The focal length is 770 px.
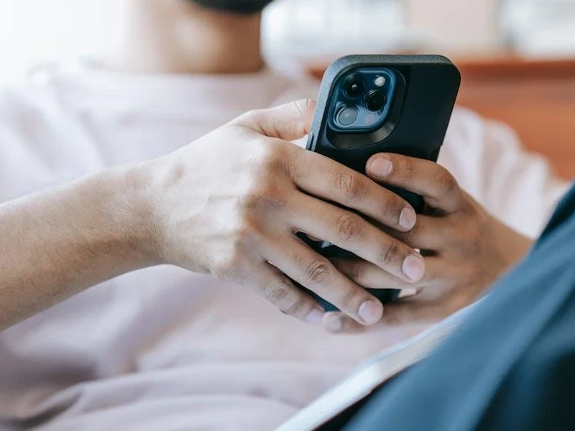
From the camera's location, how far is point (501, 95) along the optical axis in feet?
4.43

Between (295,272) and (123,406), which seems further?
(123,406)

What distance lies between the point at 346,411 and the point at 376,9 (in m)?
1.21

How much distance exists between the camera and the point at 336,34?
153cm

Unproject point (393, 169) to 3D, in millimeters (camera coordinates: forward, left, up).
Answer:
(532, -73, 31)

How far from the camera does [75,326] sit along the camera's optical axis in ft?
2.39

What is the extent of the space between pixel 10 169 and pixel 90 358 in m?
0.20

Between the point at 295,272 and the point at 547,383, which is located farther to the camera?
the point at 295,272

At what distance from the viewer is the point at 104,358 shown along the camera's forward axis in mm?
725

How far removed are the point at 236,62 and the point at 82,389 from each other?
0.42 metres

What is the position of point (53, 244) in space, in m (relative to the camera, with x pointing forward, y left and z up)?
(0.60, 0.18, -0.02)

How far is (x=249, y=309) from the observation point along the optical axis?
2.47 feet

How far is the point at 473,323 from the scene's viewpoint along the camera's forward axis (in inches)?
13.4

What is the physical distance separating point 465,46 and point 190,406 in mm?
1096

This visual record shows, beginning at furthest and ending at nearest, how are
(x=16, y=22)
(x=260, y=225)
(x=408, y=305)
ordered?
(x=16, y=22) > (x=408, y=305) > (x=260, y=225)

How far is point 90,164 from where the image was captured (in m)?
0.78

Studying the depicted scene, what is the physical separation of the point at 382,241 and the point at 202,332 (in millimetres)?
270

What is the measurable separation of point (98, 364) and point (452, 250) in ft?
1.14

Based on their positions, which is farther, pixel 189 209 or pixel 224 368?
pixel 224 368

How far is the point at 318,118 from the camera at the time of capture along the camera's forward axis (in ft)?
1.69

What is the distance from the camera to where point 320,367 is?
737 millimetres

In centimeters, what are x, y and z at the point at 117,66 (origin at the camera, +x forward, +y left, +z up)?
(91, 20, 18)

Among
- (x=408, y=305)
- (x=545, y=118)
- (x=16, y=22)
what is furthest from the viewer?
(x=545, y=118)
